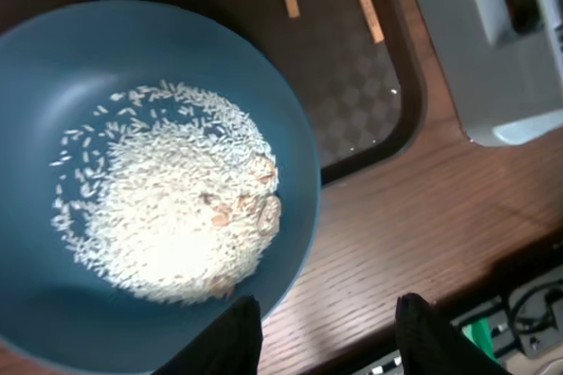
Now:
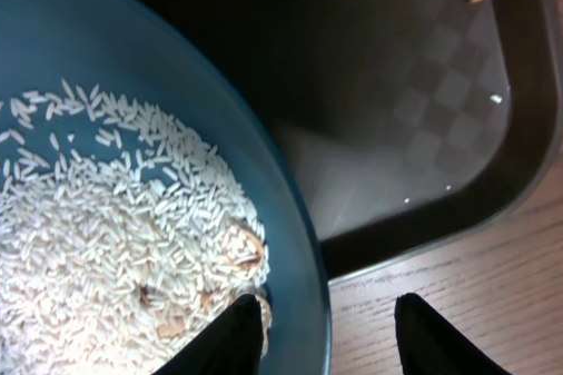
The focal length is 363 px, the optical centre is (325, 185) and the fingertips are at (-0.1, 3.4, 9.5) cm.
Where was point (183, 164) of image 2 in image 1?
[228, 124]
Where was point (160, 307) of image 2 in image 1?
[216, 205]
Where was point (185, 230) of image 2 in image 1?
[229, 161]
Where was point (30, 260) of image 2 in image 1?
[135, 182]
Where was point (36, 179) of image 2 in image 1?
[140, 135]
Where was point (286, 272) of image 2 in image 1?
[290, 183]
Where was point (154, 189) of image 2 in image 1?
[211, 139]
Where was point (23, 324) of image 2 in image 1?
[126, 224]
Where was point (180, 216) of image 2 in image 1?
[226, 153]
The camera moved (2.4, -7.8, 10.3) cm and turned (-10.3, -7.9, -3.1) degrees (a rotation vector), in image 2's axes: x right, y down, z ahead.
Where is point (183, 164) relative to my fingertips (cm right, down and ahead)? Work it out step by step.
In image 1: (228, 124)
Lens distortion: small
Without the rotation = (228, 124) rotated by (10.3, 7.9, 3.1) degrees = (282, 53)
Shift in y = 53 - 164 = -111 px
Pixels from centre = 53 - 185 = -132 px
Depth = (focal length × move down - pixels from centre × move ahead) / shift = (363 × (-7.8) - (-132) × 10.3) / (-111) = (-2831.4 - (-1359.6)) / (-111) = -1471.8 / (-111) = 13.3 cm
Right of the camera = (x - centre x) × depth / focal length = (183 - 325) × 13.3 / 363 = -5.2 cm
Down from the camera = (y - centre y) × depth / focal length = (164 - 185) × 13.3 / 363 = -0.8 cm
From the fingertips = (right, down, depth) - fingertips = (-5.2, -0.8, 13.3) - (-0.1, 3.4, 9.5) = (-5.1, -4.2, 3.8) cm
Would closing now pinch that exact spot? no
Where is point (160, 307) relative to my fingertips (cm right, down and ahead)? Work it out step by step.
In image 1: (216, 205)
Lens distortion: small
Without the rotation = (216, 205) rotated by (10.3, 7.9, 3.1) degrees = (269, 135)
Shift in y = 135 - 307 = -172 px
Pixels from centre = 135 - 185 = -50 px
Depth = (focal length × move down - pixels from centre × move ahead) / shift = (363 × (-7.8) - (-50) × 10.3) / (-172) = (-2831.4 - (-515)) / (-172) = -2316.4 / (-172) = 13.5 cm
Right of the camera = (x - centre x) × depth / focal length = (160 - 325) × 13.5 / 363 = -6.1 cm
Down from the camera = (y - centre y) × depth / focal length = (307 - 185) × 13.5 / 363 = 4.5 cm
From the fingertips = (right, down, depth) - fingertips = (-6.1, 4.5, 13.5) - (-0.1, 3.4, 9.5) = (-6.0, 1.1, 4.0) cm
Would closing now pinch that exact spot? no
